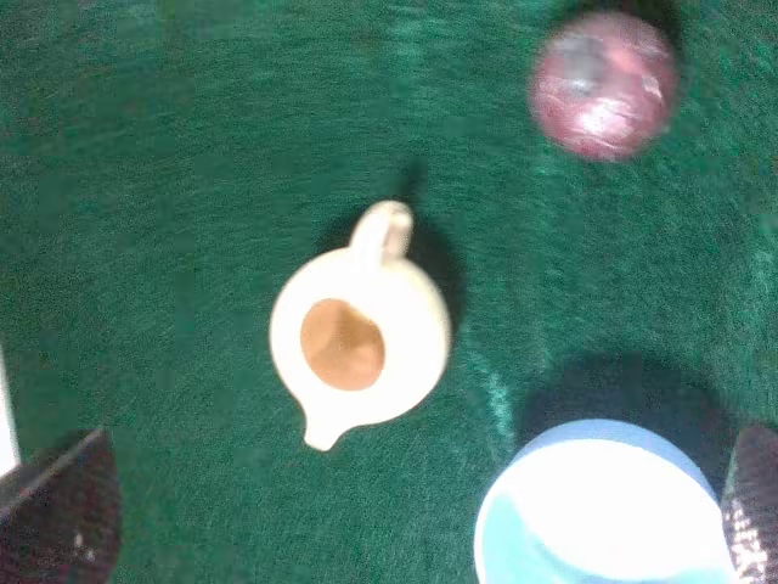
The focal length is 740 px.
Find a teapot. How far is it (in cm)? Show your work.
Location: (359, 342)
Endpoints: (272, 358), (439, 292)
Apparent size = √((439 − 272)² + (358 − 292)²) = 180 px
Real size ≈ 9.1 cm
Depth = focal length × real size ÷ apparent size = 740 × 9.1 ÷ 180 = 37.4 cm
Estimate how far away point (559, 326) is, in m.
0.374
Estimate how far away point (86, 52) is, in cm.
43.0
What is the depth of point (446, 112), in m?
0.372
